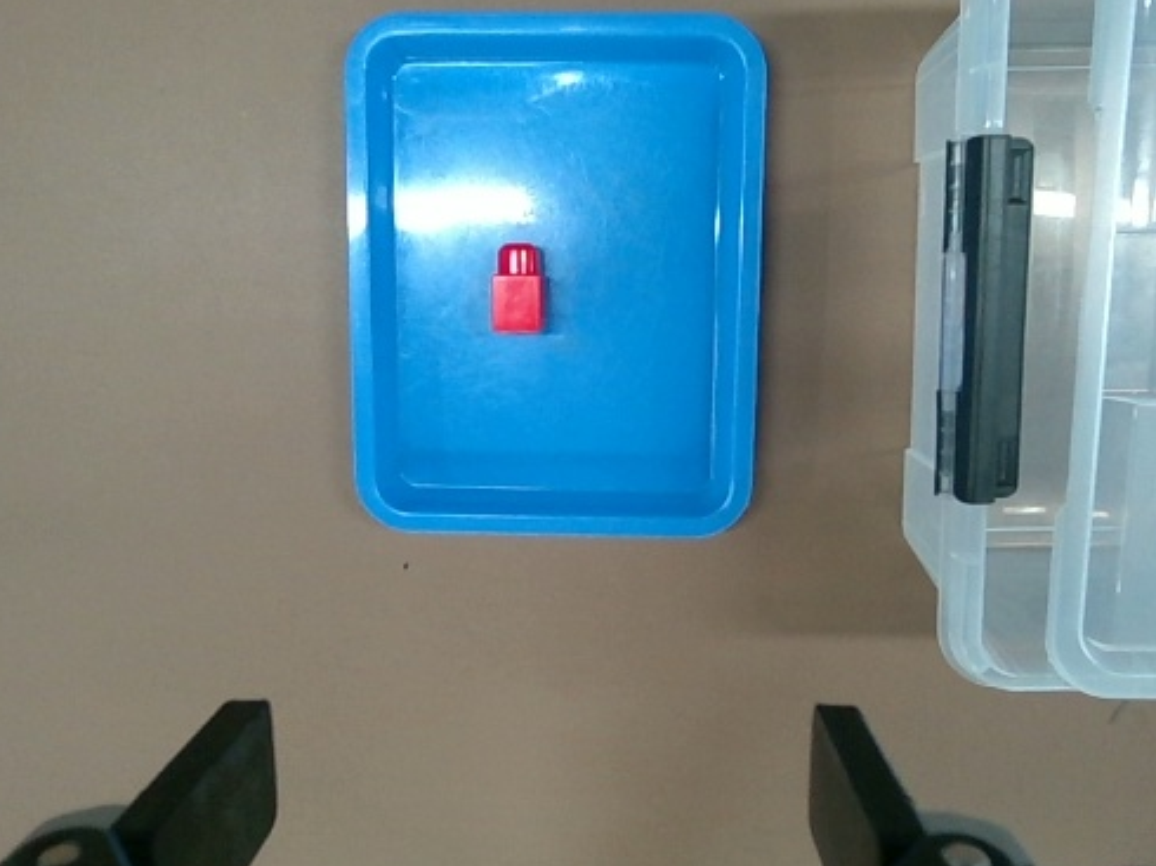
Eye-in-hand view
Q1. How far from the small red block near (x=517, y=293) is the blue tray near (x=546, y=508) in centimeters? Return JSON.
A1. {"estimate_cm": 14.8}

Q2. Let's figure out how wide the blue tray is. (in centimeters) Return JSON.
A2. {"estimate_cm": 26.7}

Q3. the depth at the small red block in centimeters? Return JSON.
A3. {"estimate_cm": 58.9}

